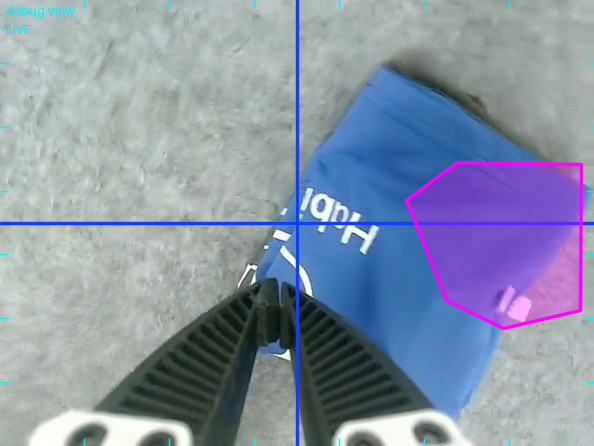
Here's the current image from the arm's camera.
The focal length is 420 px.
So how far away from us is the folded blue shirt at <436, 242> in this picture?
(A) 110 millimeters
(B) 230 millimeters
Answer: (B)
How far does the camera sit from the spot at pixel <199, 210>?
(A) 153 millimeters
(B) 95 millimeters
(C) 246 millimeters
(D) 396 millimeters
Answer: (C)
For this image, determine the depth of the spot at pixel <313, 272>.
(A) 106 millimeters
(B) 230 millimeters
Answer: (B)
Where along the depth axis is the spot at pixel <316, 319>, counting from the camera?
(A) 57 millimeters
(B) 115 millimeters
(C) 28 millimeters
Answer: (B)
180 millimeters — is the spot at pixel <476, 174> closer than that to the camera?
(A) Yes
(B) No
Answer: (B)
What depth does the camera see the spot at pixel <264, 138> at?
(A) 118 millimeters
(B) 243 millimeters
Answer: (B)
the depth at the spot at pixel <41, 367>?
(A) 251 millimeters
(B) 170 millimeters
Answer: (A)
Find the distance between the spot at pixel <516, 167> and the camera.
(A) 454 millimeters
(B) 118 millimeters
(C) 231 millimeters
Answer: (C)
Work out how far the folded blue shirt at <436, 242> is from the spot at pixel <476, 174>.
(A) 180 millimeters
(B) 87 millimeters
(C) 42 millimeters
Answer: (C)
